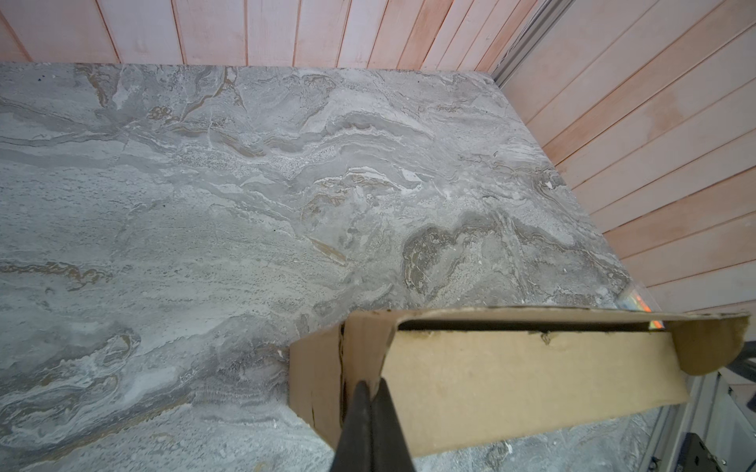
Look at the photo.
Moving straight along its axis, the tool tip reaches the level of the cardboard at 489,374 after 0.031 meters.
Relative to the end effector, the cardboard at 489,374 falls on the right.
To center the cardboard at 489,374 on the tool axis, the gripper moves 0.062 meters to the right and 0.029 meters down.
